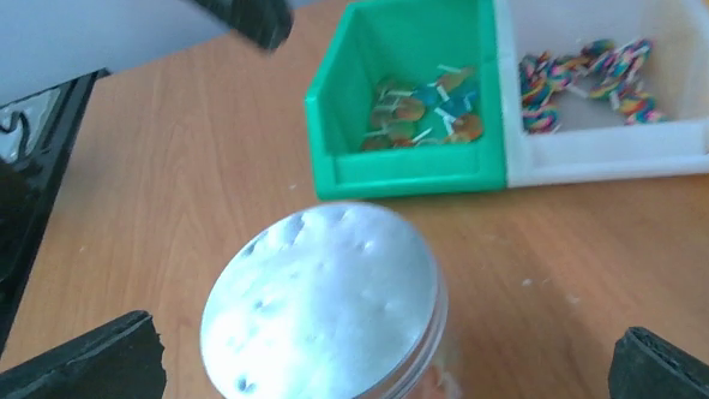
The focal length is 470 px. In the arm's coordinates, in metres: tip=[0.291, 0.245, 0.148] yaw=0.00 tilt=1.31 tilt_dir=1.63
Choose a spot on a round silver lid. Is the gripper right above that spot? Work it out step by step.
Round silver lid: pixel (320, 308)
Where the gripper would land: below the image
Offset right in the image ~ -0.032 m
Offset up in the image ~ 0.039 m
Image right, in the arm's axes = (cos(yaw), sin(yaw)) = (cos(0.00), sin(0.00)) = (1.000, 0.000)
Image up, in the arm's axes = (-sin(yaw), cos(yaw)) = (0.000, 1.000)
Move = offset right * image right + offset up * image up = -0.032 * (1.000, 0.000) + 0.039 * (0.000, 1.000) = (-0.032, 0.039) m
New position = tip + move = (0.291, 0.245) + (-0.032, 0.039) = (0.259, 0.284) m
Distance to move = sqrt((-0.032)**2 + 0.039**2) = 0.050 m
Lined up (within 0.02 m)? 0.050 >= 0.02, so no
